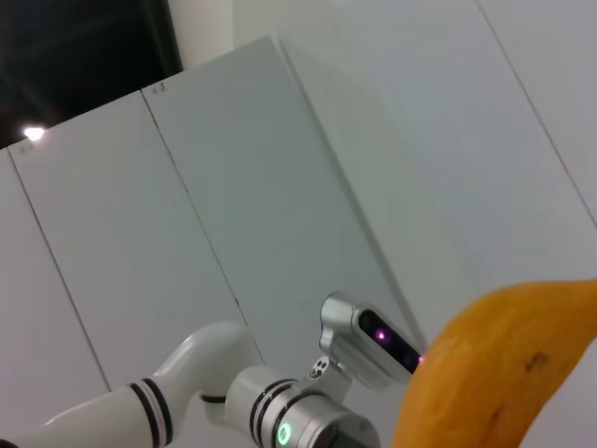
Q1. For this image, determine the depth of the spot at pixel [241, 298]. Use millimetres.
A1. The spot at pixel [241, 298] has a depth from the camera of 1388 mm.

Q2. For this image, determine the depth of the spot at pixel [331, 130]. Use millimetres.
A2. The spot at pixel [331, 130] has a depth from the camera of 1302 mm.

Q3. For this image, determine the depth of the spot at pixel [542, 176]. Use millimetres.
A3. The spot at pixel [542, 176] has a depth from the camera of 604 mm.

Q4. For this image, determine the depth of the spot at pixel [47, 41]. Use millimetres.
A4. The spot at pixel [47, 41] has a depth from the camera of 3136 mm.

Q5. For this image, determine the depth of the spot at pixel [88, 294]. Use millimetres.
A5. The spot at pixel [88, 294] has a depth from the camera of 1412 mm.

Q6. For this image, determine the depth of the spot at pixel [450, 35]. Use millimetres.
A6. The spot at pixel [450, 35] has a depth from the camera of 656 mm.

